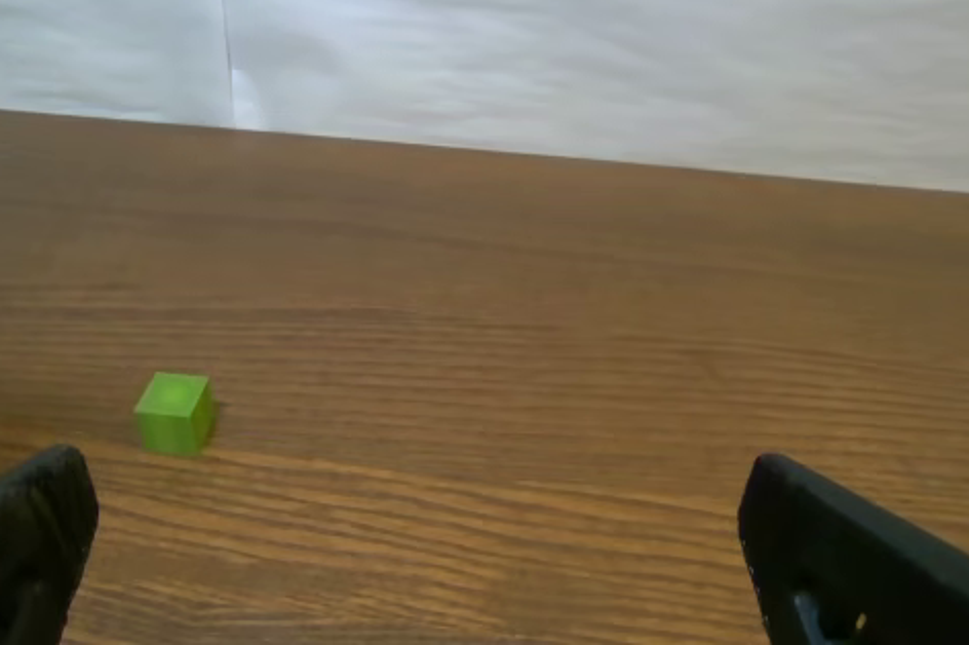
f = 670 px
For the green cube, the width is 4 cm.
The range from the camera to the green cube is 31 cm.
